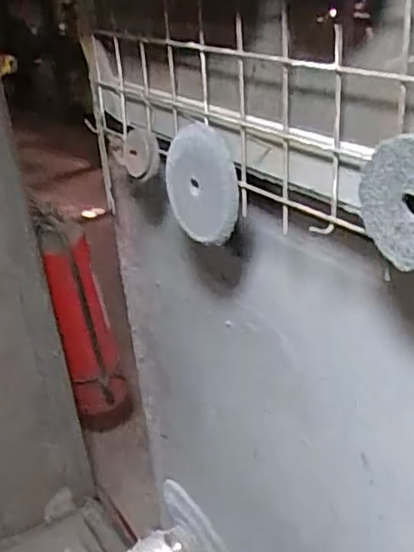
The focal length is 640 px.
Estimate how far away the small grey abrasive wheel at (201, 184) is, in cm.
61.7
